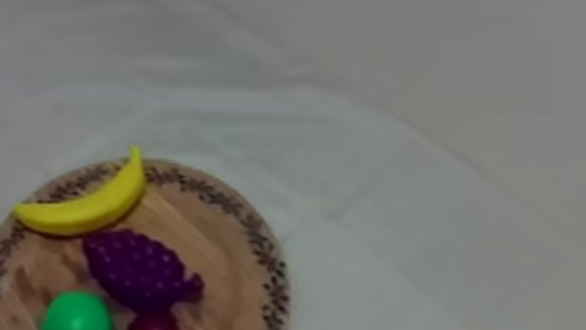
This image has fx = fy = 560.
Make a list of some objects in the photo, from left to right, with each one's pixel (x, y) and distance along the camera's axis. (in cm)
- yellow toy banana: [104, 206]; 50.2 cm
- purple toy grapes: [140, 273]; 45.6 cm

